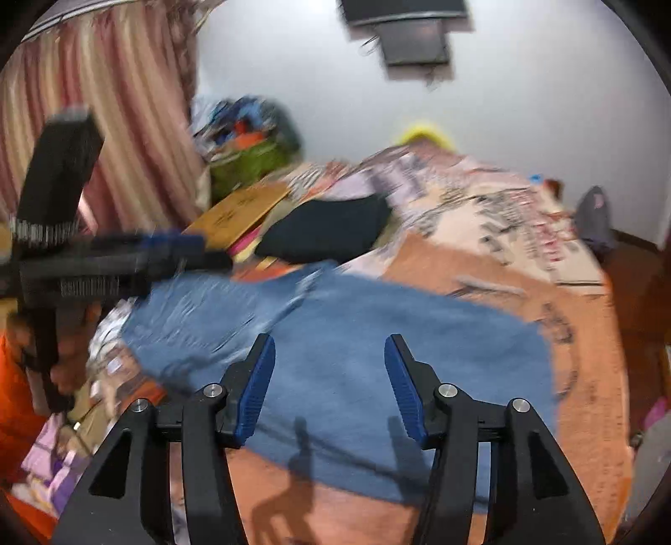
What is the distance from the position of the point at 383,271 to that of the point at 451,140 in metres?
1.372

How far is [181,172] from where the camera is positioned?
149.9cm

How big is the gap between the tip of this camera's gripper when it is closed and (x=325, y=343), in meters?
0.104

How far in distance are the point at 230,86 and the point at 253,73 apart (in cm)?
26.1

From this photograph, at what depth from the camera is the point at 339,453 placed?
0.480 ft

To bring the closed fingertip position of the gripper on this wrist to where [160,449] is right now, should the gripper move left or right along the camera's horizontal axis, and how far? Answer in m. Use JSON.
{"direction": "left", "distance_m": 0.053}

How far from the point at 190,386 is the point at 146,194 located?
164.1 cm

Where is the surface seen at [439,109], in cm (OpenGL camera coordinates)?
(64.9, 98.4, -116.4)

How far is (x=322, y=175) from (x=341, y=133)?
679 mm

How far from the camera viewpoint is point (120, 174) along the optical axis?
112.6 cm

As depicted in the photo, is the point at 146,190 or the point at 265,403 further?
the point at 146,190

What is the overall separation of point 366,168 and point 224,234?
0.500 meters

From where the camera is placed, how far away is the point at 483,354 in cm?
18.7

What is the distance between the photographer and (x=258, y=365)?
90mm

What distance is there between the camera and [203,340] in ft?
0.962

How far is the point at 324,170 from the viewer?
1115 mm

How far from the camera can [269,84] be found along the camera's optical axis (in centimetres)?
144.4

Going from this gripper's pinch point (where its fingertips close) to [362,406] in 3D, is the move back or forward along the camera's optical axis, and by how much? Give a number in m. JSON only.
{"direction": "forward", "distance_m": 0.045}

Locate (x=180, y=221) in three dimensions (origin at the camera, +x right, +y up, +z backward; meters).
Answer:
(-1.022, 0.400, -1.561)

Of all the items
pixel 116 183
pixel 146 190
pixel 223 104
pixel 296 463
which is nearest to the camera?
pixel 296 463

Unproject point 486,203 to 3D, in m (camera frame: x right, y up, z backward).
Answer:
(0.340, 0.162, -0.464)

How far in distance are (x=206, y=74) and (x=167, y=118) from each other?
656 millimetres

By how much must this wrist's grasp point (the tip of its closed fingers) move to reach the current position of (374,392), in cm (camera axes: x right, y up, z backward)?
(3.5, -5.0, -5.3)

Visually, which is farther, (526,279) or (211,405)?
(526,279)

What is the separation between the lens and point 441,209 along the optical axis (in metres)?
0.461

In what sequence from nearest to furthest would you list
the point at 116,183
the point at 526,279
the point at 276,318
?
the point at 276,318
the point at 526,279
the point at 116,183

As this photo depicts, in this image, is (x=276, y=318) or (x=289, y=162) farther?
(x=289, y=162)
